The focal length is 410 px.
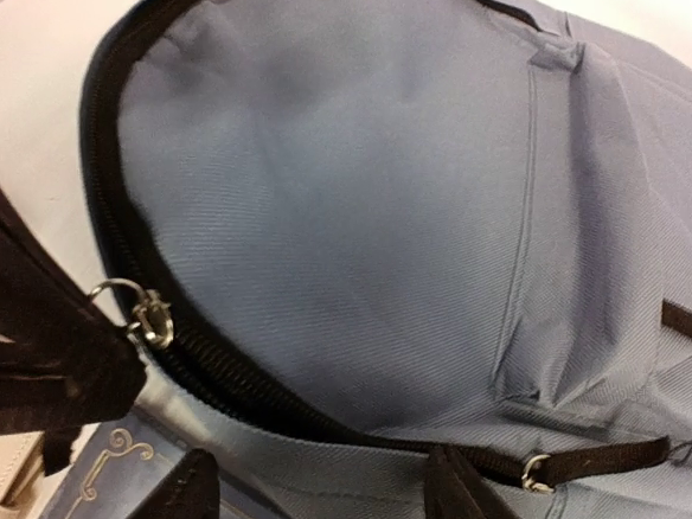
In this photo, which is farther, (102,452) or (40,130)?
(40,130)

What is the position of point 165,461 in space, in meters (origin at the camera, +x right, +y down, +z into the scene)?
(-0.062, 0.070, 0.120)

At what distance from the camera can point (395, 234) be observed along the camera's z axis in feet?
0.484

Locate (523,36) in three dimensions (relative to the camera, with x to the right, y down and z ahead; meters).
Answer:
(0.111, -0.137, 0.211)

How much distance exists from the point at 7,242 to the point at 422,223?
0.431 feet

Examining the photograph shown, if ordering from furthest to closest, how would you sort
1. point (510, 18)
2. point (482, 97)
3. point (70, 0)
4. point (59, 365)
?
1. point (70, 0)
2. point (510, 18)
3. point (482, 97)
4. point (59, 365)

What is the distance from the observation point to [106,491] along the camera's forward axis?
111 millimetres

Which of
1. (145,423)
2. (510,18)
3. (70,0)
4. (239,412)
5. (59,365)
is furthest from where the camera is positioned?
(70,0)

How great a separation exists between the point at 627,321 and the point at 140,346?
14.0 centimetres

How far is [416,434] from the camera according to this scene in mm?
115

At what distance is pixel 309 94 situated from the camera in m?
0.162

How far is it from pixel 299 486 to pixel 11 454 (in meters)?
0.113

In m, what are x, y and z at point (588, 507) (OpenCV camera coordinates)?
(0.080, 0.080, 0.100)

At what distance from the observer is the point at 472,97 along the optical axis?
18.4 cm

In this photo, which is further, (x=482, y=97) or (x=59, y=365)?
(x=482, y=97)

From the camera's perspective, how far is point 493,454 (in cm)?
10.5

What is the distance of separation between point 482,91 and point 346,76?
7.1 cm

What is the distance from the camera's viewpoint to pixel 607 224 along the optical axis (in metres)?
0.138

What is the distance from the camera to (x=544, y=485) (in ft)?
0.324

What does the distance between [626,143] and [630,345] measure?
0.094m

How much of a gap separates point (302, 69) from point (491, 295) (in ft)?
0.399

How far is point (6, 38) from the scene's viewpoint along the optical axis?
24.9 cm

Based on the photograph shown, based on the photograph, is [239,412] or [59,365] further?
[239,412]
